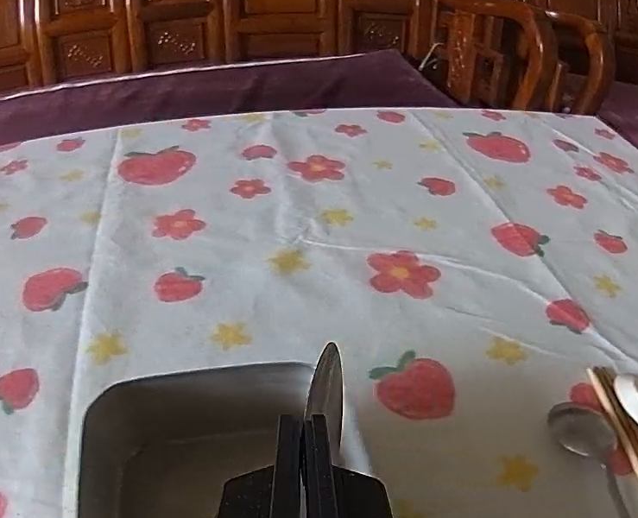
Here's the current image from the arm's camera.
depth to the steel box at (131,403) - 23.5 centimeters.
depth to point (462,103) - 101.5 centimeters.
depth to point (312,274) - 38.5 centimeters.
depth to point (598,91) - 77.4 centimeters.
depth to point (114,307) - 34.8 centimeters.
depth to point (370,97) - 98.0 centimeters.
